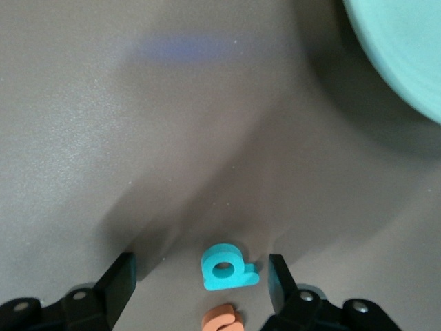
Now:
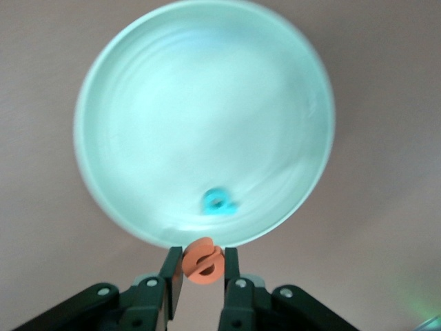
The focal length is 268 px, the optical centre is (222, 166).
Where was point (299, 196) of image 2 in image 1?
out of view
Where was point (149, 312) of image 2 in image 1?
on the gripper
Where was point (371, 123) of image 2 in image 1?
out of view
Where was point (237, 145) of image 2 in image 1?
out of view
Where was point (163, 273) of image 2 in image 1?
on the gripper
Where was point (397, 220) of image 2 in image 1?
out of view
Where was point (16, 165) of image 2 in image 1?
[181, 9]
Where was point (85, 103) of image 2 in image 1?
out of view
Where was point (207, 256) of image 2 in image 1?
moved
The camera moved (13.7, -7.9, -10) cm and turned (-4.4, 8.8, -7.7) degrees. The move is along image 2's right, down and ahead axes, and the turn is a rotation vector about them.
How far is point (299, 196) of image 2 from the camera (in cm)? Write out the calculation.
In image 1: out of view, so can't triangulate
Depth ≈ 24.3 cm
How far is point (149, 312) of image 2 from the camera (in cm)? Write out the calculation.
In image 1: it moves with the camera, so can't triangulate
Depth ≈ 9.2 cm
